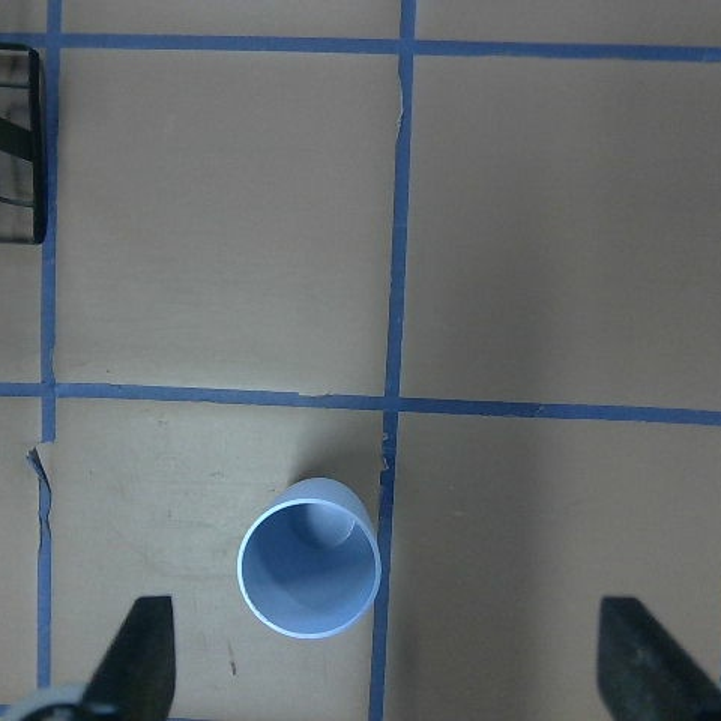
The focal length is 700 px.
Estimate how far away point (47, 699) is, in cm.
50.2
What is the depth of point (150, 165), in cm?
47.6
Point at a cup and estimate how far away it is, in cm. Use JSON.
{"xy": [308, 562], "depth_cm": 47.1}
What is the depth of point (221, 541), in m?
0.49
